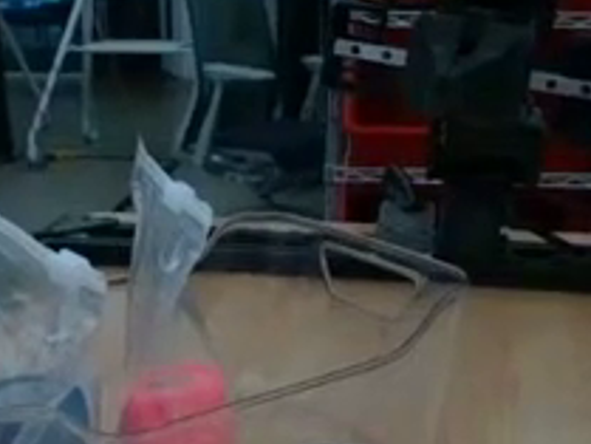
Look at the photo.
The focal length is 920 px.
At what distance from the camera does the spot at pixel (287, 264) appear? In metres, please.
Approximately 0.77 metres.
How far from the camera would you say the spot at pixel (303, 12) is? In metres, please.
The camera is 3.15 metres from the spot at pixel (303, 12).
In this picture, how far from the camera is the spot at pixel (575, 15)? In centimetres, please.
Depth: 198 centimetres.
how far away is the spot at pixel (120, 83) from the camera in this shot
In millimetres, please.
Looks like 5357 millimetres.
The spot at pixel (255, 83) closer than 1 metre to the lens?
no
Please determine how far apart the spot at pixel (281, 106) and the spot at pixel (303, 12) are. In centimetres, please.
Roughly 33 centimetres in a straight line.
